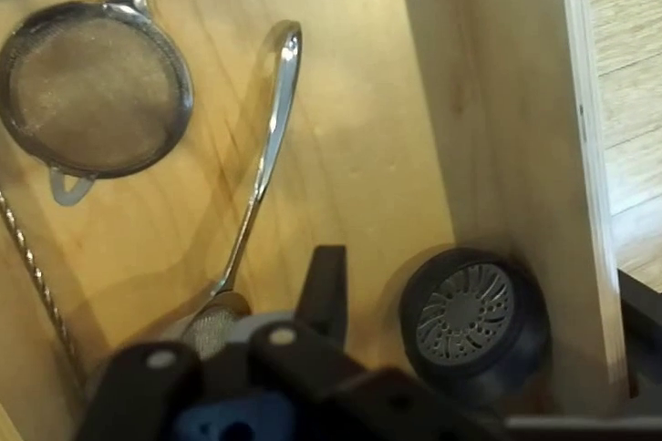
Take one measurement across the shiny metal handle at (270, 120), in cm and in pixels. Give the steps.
Real size ≈ 13.6 cm
Edge pixels: (231, 287), (294, 22)
Size in the image = √((294 - 231)² + (287 - 22)²) = 272 px
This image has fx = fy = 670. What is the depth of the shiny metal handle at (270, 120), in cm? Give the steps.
Distance from the camera = focal length × real size / size in the image = 670 × 13.6 / 272 = 33.5 cm
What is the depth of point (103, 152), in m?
0.30
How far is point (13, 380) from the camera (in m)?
0.25
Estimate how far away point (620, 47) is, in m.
1.06
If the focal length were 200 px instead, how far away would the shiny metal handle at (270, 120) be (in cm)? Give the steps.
Distance from the camera = focal length × real size / size in the image = 200 × 13.6 / 272 = 10.0 cm
